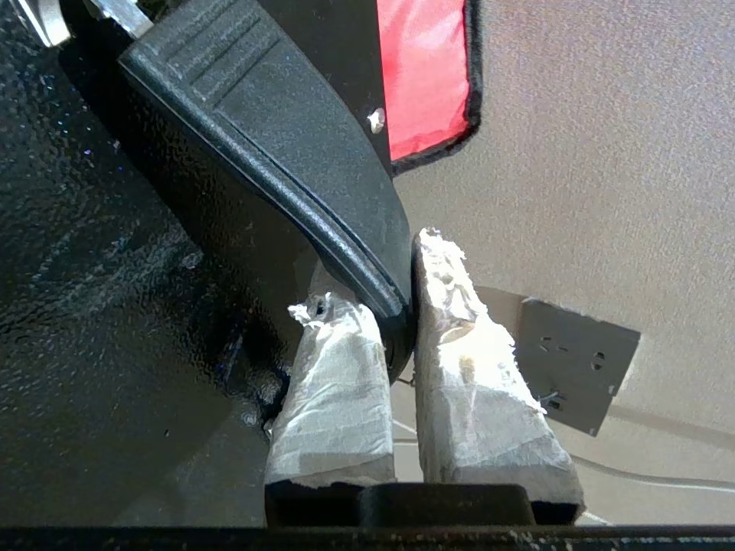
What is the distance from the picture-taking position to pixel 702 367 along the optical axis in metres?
0.410

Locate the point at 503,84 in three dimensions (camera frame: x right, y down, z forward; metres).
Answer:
(0.086, -0.122, 0.318)

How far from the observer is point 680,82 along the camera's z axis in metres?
0.274

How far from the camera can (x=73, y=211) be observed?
8.2 cm

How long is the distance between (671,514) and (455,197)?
18.85 inches

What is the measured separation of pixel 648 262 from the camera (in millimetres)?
362

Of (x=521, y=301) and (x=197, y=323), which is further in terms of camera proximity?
(x=521, y=301)

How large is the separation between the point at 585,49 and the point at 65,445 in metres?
0.308

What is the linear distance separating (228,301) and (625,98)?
10.80 inches

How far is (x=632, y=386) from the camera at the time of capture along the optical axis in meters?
0.461

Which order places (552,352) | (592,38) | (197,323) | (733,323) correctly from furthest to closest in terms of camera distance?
(552,352), (733,323), (592,38), (197,323)

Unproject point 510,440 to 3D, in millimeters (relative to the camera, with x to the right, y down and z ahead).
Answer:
(21, 25, 74)

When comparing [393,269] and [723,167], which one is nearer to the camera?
[393,269]

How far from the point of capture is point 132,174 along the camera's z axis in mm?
89

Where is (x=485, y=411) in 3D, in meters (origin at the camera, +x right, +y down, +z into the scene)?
(0.019, 0.021, 0.078)

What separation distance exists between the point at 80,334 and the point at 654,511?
700 mm

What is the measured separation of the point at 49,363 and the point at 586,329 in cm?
42.8

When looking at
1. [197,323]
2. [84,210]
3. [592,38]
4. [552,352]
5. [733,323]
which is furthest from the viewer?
[552,352]

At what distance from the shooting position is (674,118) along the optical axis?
0.287 metres

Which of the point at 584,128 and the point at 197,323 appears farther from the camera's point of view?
the point at 584,128

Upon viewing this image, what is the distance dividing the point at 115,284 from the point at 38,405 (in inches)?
0.99

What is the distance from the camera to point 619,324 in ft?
1.366

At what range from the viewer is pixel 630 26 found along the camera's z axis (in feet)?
0.870
